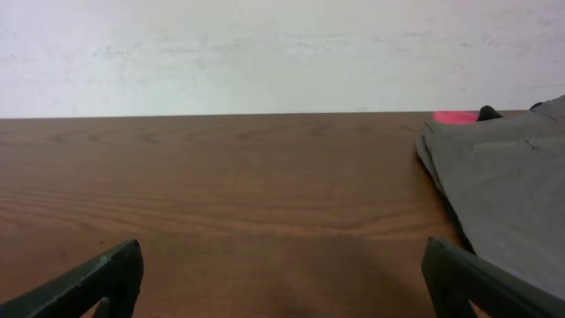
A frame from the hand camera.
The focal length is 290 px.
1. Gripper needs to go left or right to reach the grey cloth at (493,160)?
Right
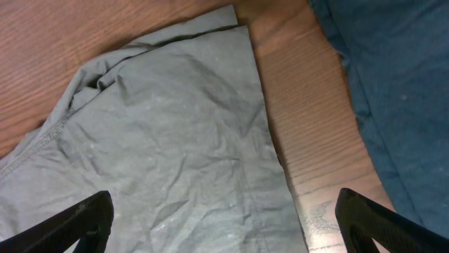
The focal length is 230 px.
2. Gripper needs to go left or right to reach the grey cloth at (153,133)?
Left
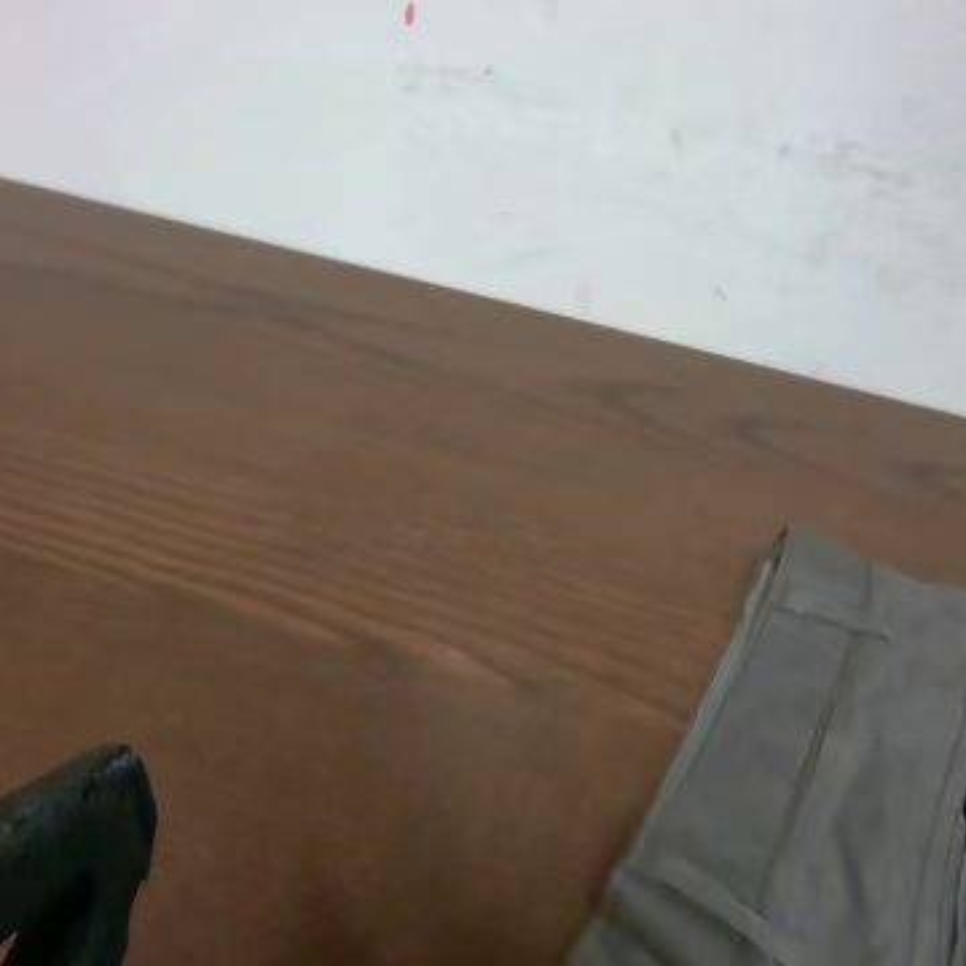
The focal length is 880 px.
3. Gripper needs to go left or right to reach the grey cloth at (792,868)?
Right
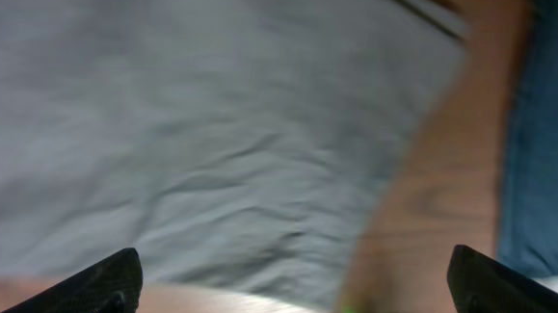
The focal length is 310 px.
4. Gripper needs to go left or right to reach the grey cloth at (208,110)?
Left
